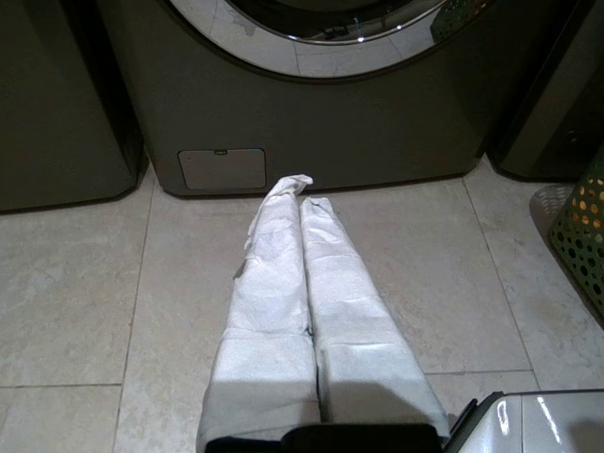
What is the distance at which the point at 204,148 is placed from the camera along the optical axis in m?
0.793

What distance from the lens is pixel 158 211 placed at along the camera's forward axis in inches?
35.28

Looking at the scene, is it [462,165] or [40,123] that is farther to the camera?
[462,165]

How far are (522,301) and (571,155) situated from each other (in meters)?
0.310

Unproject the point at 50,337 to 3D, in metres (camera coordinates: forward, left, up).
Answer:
(0.730, 0.436, -0.193)

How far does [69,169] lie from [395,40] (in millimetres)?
613

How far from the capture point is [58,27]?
59.5 centimetres

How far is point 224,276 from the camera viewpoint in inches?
32.28

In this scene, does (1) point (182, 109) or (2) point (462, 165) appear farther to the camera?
(2) point (462, 165)

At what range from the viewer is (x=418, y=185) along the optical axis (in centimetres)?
96.4

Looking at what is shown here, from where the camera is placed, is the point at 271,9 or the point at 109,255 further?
the point at 109,255

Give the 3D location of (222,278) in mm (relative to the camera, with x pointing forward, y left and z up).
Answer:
(817, 148, -95)

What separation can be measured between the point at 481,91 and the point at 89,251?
766 mm

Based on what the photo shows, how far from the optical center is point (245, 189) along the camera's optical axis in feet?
2.932

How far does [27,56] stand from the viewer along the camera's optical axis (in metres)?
0.618

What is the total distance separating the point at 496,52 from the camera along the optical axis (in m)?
0.720

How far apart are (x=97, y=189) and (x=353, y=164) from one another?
51.1 centimetres

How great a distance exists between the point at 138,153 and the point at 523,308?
0.786m

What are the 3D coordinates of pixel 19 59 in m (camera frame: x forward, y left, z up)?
(0.619, 0.416, 0.246)

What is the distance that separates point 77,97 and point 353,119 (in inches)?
18.14

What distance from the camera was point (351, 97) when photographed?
29.15 inches
